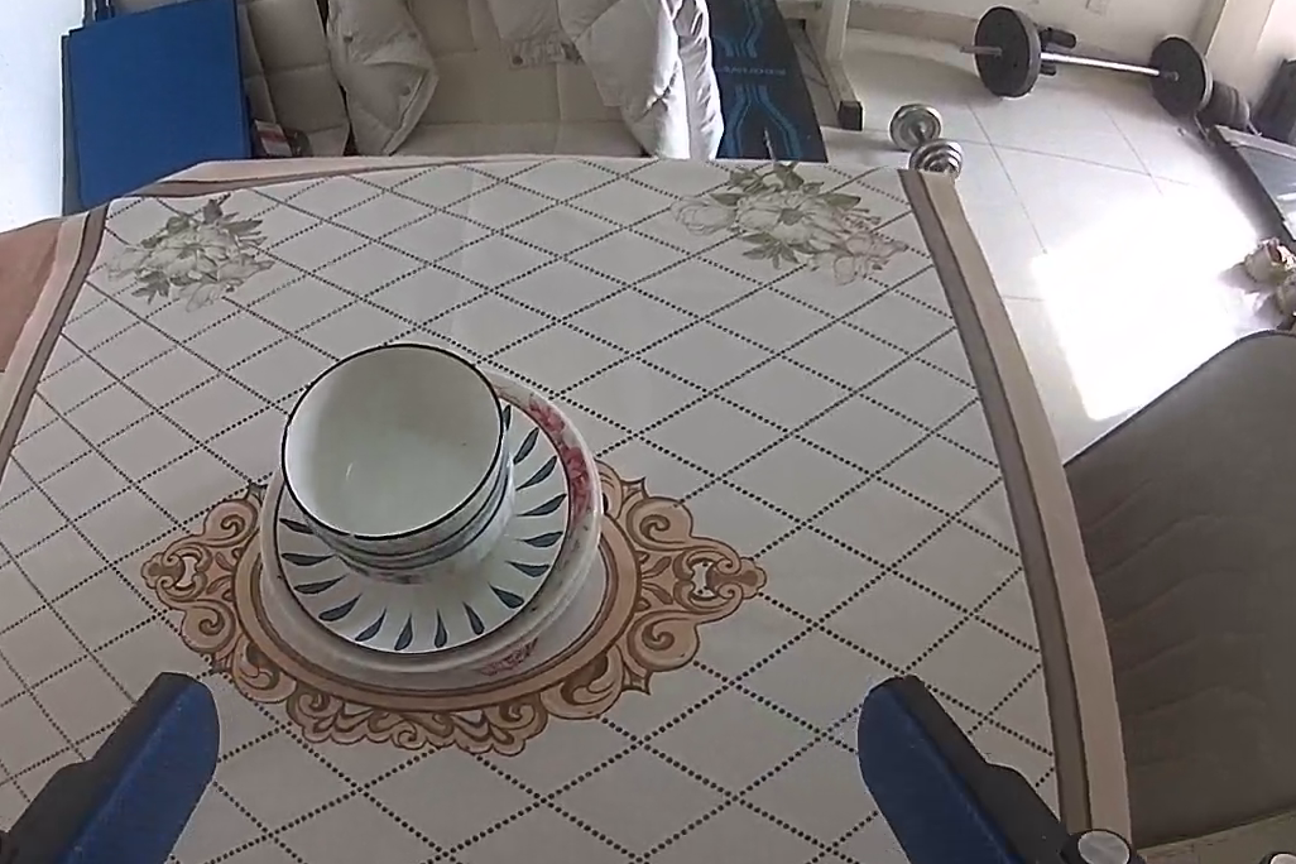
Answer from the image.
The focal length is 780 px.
Q1. Hit the smaller white bowl at (397, 441) from its right side, as seen in the image: would it move toward the picture's middle? Return JSON.
A1. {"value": "no"}

Q2. If only the right half of the picture were kept, would the smaller white bowl at (397, 441) be cropped out? Return JSON.
A2. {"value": "yes"}

